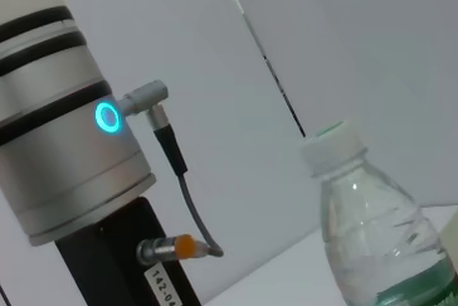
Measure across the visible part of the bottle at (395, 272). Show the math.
Physical span ≈ 5.8 cm
Opposite edges: (344, 298), (444, 248)
Apparent span = sqrt((444 - 344)^2 + (298 - 248)^2) = 112 px
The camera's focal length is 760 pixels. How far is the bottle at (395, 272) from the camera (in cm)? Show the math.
Depth = focal length * physical span / apparent span = 760 * 5.8 / 112 = 39.4 cm
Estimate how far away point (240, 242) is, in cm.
93.7
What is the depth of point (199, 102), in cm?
94.1
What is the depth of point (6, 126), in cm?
33.8
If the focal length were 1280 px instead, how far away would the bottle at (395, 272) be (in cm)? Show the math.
Depth = focal length * physical span / apparent span = 1280 * 5.8 / 112 = 66.3 cm
